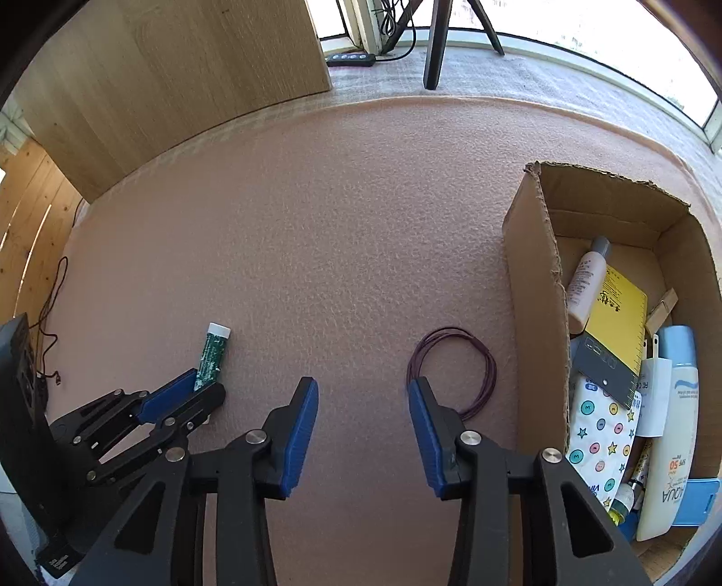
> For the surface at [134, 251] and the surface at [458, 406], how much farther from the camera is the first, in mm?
Roughly 93 mm
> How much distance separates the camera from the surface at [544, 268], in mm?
Roughly 98 mm
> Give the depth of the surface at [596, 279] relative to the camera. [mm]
Roughly 118 mm
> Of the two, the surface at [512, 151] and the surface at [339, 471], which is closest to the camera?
The surface at [339, 471]
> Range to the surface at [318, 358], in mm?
Roughly 165 mm
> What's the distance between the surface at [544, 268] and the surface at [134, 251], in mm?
Roughly 371 mm
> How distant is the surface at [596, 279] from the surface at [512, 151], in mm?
Roughly 132 mm
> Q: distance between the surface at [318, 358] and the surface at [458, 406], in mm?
Roughly 87 mm
